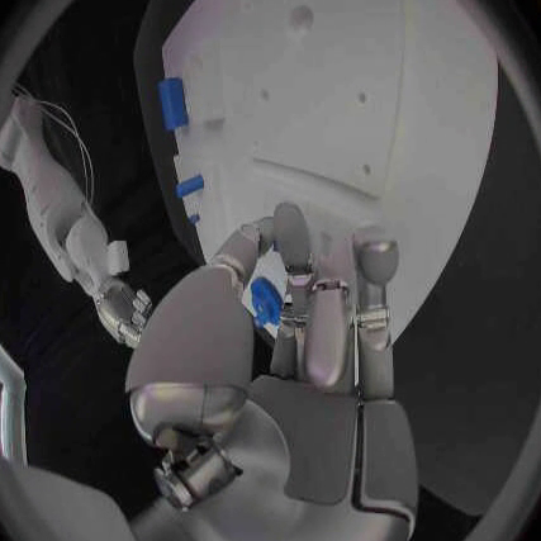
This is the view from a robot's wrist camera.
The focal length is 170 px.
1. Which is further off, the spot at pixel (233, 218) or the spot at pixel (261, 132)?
the spot at pixel (233, 218)
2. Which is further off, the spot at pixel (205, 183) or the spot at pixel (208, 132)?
the spot at pixel (205, 183)
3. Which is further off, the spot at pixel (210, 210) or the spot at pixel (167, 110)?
the spot at pixel (210, 210)
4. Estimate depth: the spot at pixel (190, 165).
8.9 inches
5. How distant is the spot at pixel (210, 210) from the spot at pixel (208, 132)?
3.7 inches
